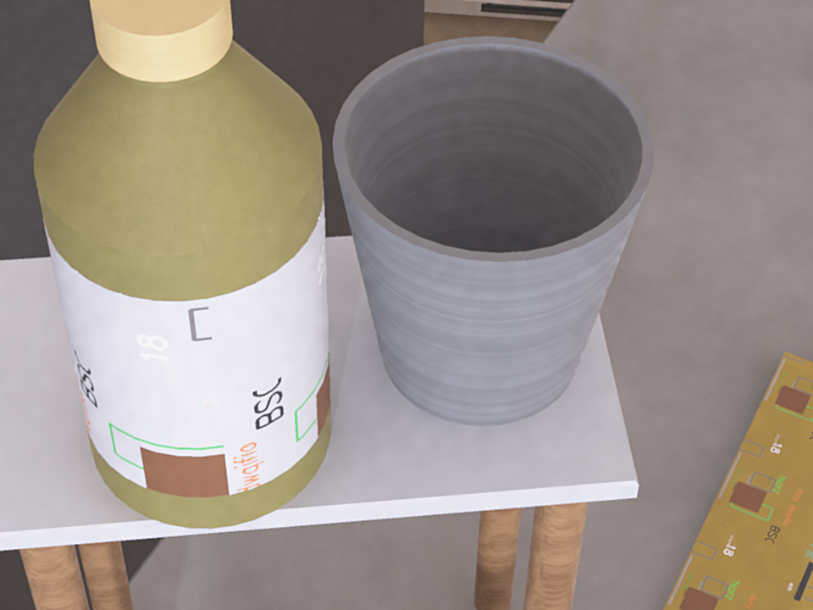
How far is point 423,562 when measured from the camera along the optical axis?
0.726m

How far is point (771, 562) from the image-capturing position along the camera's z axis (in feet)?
2.350

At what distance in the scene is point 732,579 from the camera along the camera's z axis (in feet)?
2.332

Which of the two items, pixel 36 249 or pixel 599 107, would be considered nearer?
pixel 599 107

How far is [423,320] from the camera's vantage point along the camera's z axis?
471 millimetres

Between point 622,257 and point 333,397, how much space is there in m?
0.344

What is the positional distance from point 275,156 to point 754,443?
1.303 feet

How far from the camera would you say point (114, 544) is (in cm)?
64.8

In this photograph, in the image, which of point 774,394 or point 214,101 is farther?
point 774,394

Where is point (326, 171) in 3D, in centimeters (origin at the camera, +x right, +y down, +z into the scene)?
(-5.6, -9.3, 126.2)

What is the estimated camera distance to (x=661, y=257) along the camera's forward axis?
2.741ft

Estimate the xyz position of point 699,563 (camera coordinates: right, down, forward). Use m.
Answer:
(0.117, 0.103, 0.715)

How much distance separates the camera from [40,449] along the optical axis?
0.504m

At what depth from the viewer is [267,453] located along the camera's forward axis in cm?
47.0

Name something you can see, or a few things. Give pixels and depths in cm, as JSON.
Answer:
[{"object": "bottle", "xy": [190, 265], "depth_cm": 40.7}]

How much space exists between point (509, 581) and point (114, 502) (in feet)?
0.785

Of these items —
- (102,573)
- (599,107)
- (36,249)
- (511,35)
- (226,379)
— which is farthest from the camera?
(511,35)

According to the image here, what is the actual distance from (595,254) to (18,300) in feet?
0.610
